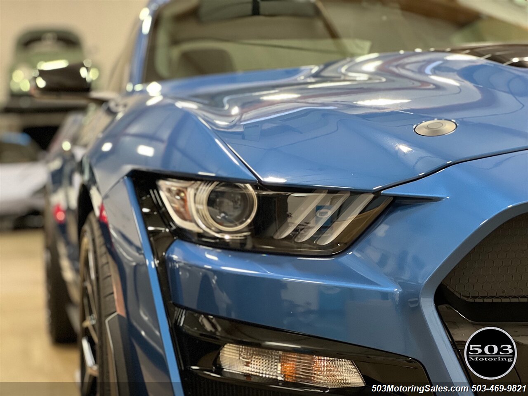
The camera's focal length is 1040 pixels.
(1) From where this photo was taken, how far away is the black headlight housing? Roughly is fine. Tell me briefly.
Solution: 7 feet, roughly.
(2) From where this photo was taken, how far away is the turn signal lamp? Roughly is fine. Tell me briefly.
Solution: 7 feet, roughly.
